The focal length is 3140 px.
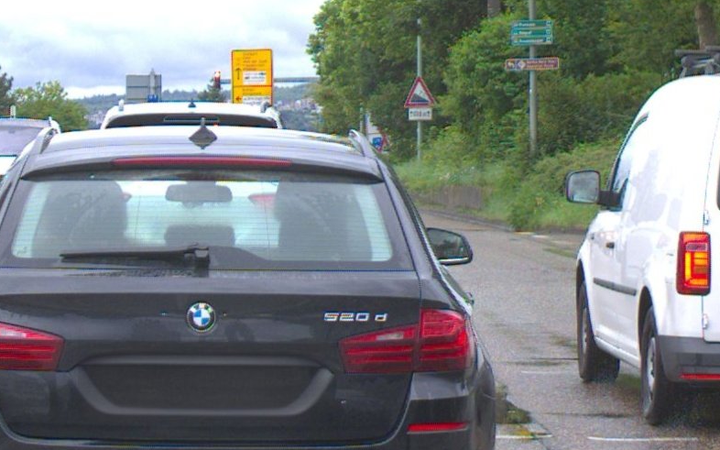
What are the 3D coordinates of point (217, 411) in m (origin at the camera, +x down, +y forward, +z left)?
(0.52, 8.81, 0.40)

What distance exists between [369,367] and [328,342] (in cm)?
14

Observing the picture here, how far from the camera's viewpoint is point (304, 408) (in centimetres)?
891

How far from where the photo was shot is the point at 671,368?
1600 centimetres

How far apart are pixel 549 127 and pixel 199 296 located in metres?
49.4

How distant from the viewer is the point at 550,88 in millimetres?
63078

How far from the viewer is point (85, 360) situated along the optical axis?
29.0 feet

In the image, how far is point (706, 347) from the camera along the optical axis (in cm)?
1510

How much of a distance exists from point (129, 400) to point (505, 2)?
2433 inches

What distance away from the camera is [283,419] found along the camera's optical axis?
8.86 m

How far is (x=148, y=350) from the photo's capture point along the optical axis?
347 inches

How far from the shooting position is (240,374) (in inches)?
348

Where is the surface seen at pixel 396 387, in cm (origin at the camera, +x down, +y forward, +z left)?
(45, 886, -10)

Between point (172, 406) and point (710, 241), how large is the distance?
6.52 meters

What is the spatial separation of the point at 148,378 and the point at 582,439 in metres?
6.60

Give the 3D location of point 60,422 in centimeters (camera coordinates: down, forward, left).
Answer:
(55, 881, 84)

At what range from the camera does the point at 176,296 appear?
29.0ft

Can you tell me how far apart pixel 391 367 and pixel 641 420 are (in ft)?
24.3
